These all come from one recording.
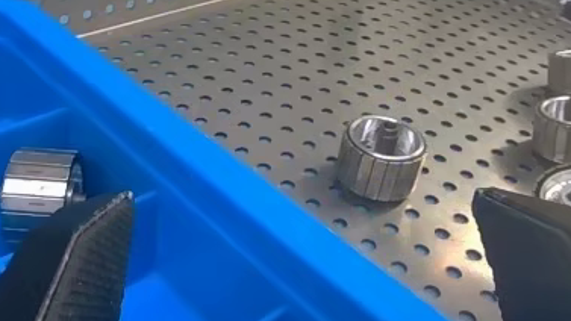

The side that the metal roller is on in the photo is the right.
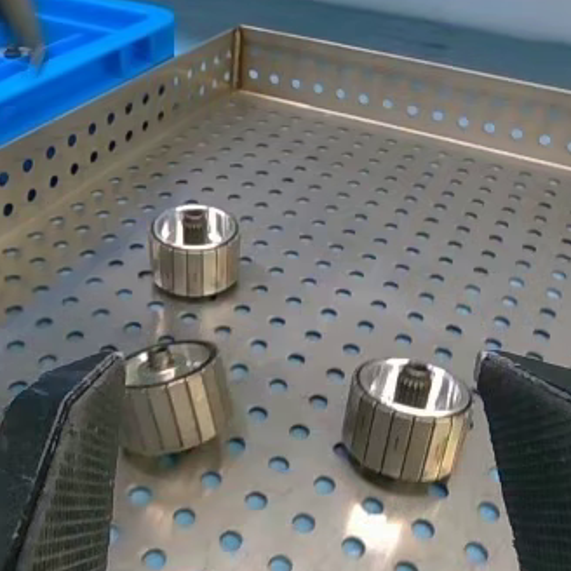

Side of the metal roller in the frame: right.
